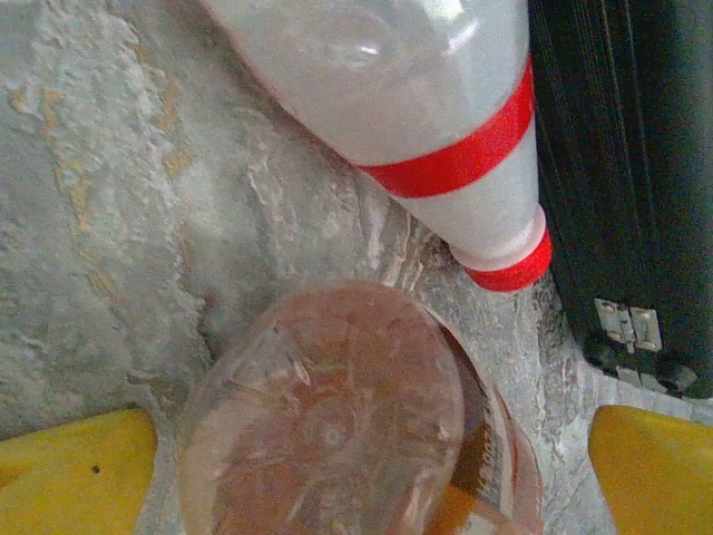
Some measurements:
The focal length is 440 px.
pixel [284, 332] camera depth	9.5 cm.
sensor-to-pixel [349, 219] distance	12.3 cm.
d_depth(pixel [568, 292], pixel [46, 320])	12.0 cm.
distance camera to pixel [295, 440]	8.5 cm.
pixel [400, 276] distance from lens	14.1 cm.
